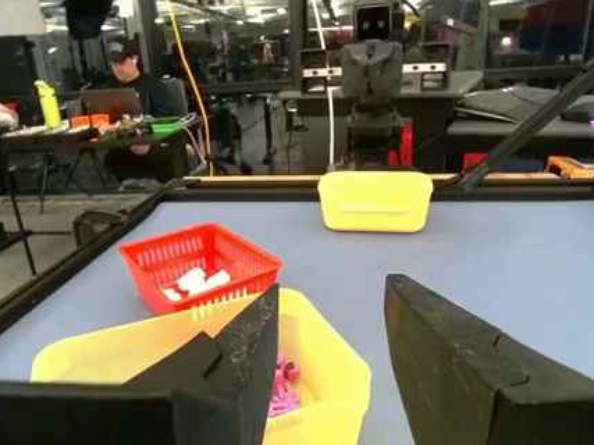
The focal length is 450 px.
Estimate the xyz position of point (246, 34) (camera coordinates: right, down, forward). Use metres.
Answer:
(-0.356, -1.333, 3.160)

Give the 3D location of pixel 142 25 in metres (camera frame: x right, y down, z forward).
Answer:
(-1.099, -1.399, 3.140)

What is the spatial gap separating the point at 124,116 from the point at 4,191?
122.5 cm

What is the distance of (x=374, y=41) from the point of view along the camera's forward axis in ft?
1.784

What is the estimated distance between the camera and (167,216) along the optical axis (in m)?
0.716

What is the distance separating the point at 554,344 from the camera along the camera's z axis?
0.381 metres

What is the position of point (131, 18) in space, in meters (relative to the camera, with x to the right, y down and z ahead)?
(-1.225, -1.507, 3.262)

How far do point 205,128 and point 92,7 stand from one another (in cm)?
160.7

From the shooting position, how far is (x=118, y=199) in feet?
11.181

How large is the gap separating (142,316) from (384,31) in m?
0.428

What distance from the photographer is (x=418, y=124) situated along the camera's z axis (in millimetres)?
1054

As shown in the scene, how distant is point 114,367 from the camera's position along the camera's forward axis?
1.027 ft

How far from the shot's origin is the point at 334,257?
55.1cm

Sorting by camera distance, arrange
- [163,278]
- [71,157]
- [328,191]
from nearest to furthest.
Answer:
[163,278], [328,191], [71,157]

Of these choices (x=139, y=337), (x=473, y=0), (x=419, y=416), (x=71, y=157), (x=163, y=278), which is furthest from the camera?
(x=71, y=157)

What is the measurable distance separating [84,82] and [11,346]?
3498 millimetres

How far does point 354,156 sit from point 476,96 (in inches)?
22.53

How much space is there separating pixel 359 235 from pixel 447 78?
8.84 inches

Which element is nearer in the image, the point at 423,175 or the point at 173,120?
the point at 423,175

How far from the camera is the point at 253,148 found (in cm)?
328.7

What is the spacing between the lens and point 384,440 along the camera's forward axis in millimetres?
294

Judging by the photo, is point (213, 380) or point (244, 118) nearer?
point (213, 380)

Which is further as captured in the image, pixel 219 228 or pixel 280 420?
pixel 219 228
